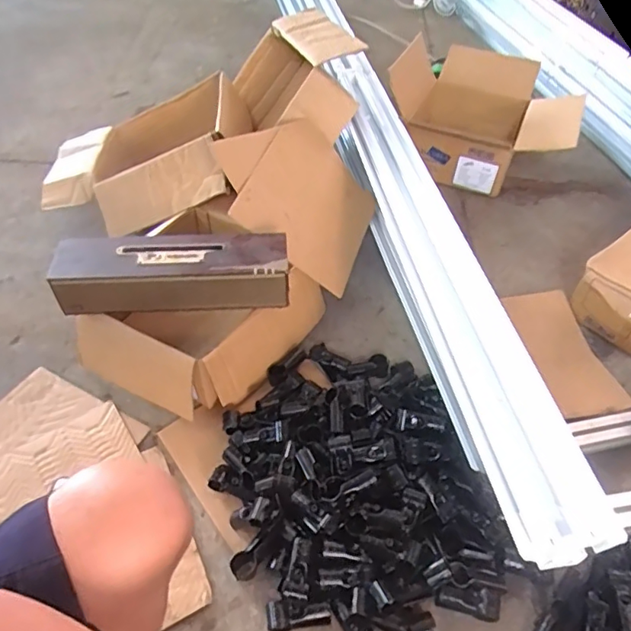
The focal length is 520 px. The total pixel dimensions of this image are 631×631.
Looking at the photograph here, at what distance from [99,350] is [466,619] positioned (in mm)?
760

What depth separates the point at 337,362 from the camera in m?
0.96

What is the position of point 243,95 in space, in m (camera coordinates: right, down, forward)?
(-0.201, -0.614, 1.445)

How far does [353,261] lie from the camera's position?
105.9 centimetres

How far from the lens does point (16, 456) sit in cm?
84.6

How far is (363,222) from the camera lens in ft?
3.70

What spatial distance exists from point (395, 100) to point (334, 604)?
3.712ft

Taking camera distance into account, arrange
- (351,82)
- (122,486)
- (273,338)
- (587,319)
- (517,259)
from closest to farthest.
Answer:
1. (122,486)
2. (273,338)
3. (587,319)
4. (517,259)
5. (351,82)

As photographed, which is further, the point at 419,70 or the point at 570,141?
the point at 419,70

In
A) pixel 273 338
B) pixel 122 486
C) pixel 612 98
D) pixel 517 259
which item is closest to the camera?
pixel 122 486

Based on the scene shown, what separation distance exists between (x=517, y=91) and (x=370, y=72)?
0.50 m

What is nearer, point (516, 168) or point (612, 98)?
point (516, 168)

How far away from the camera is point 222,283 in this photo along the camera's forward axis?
0.84 m

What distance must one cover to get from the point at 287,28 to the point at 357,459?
1.14 meters

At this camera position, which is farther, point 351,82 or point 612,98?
point 612,98

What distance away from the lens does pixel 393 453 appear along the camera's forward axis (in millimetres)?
779

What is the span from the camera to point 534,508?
23.94 inches

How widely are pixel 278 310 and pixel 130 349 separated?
305 millimetres

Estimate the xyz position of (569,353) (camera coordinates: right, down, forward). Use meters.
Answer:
(0.505, 0.075, 1.029)

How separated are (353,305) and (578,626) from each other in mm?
647

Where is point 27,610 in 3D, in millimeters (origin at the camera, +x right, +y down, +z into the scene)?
(-180, 185, 324)

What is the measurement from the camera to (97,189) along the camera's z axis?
1190mm

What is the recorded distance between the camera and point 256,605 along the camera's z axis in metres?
0.70
